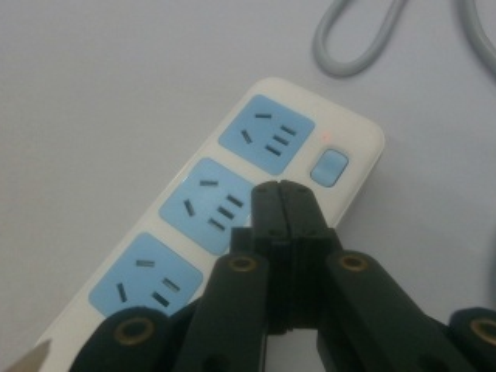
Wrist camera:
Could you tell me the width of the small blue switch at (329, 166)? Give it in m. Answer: 0.011 metres
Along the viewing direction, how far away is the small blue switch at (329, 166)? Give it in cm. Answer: 14.6 centimetres
